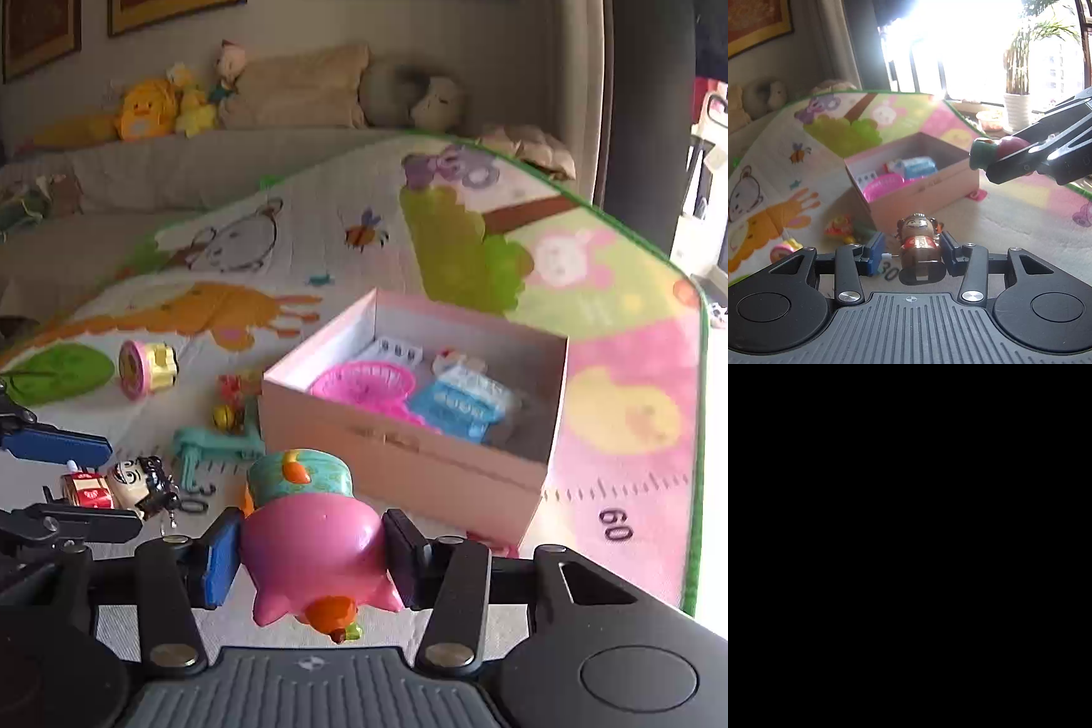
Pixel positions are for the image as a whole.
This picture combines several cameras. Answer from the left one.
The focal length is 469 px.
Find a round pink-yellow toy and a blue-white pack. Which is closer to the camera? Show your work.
Round pink-yellow toy: at (148, 366), depth ≈ 39.1 cm
Blue-white pack: at (461, 400), depth ≈ 33.2 cm
Compare the depths: 33.2 < 39.1
Closer to the camera: blue-white pack
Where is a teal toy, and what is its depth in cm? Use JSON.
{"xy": [212, 448], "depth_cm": 33.2}
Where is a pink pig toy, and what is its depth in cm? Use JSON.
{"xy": [310, 534], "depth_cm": 11.3}
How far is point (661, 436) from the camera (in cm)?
32.7
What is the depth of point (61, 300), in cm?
104.0
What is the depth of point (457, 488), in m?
0.273
